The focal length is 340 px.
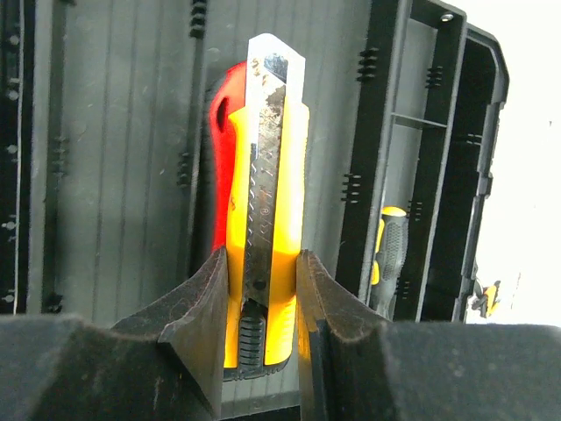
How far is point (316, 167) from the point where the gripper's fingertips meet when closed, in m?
0.07

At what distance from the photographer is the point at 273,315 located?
129 mm

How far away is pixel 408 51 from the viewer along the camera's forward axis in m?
0.27

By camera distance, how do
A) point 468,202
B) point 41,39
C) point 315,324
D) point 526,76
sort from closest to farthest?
1. point 315,324
2. point 41,39
3. point 468,202
4. point 526,76

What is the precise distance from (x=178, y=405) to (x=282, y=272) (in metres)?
0.07

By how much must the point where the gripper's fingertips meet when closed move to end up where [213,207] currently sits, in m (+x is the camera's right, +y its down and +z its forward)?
(-0.026, -0.022, 0.009)

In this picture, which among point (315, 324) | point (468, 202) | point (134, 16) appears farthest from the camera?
point (468, 202)

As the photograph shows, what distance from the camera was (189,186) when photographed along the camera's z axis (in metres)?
0.16

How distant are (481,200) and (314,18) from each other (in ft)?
1.00

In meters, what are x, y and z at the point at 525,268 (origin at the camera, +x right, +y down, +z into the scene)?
(0.454, 0.101, 0.635)

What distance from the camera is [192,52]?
0.16 m

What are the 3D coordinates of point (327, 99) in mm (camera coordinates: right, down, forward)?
(25, -63, 189)

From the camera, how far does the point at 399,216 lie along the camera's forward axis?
26.1 cm

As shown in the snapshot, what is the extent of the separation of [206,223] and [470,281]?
355 mm

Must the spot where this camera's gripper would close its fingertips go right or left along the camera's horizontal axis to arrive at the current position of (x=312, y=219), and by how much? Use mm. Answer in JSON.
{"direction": "right", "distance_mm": 23}

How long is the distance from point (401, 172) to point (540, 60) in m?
0.41

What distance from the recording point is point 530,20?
1.435 ft

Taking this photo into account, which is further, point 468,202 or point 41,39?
point 468,202

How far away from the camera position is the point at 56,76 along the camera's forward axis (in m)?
0.13

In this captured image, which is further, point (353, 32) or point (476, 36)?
point (476, 36)

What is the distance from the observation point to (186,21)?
15.3 centimetres

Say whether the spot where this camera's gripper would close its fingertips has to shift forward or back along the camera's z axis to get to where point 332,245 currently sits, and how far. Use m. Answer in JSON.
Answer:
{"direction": "forward", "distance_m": 0.054}

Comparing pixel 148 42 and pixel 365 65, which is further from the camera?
pixel 365 65

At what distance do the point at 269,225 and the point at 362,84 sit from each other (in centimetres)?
11.6

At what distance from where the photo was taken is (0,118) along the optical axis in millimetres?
131

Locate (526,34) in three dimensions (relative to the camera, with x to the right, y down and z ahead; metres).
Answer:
(0.333, -0.246, 0.464)
